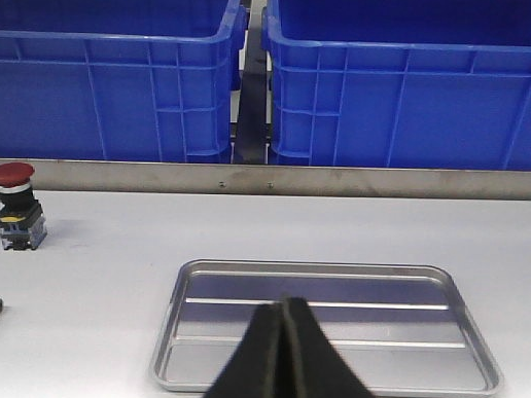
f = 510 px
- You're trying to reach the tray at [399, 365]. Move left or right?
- right
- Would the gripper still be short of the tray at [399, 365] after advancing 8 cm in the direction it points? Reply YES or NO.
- YES
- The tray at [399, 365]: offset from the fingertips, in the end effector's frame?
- 8.5 cm to the right, then 16.3 cm down, then 19.7 cm forward
